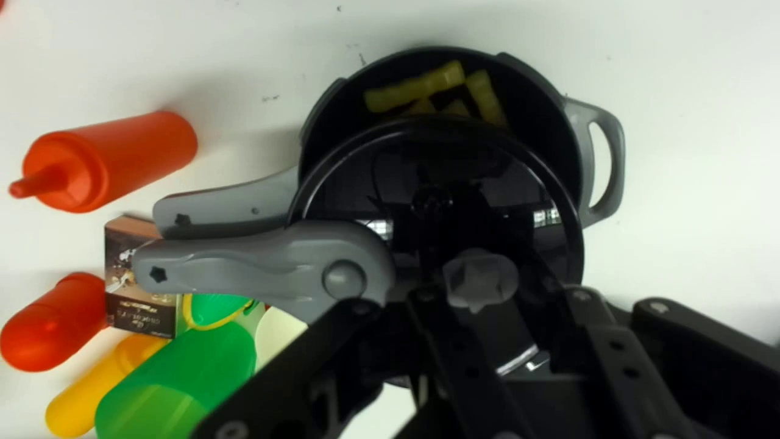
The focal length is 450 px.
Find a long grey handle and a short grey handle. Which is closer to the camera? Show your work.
Long grey handle: pixel (242, 209), depth ≈ 20.0 cm
Short grey handle: pixel (583, 113), depth ≈ 17.2 cm
Compare the depths: 17.2 < 20.0
Answer: short grey handle
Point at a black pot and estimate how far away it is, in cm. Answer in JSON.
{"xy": [548, 119], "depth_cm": 17.9}
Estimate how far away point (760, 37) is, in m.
0.22
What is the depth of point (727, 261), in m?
0.27
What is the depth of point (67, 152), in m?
0.18
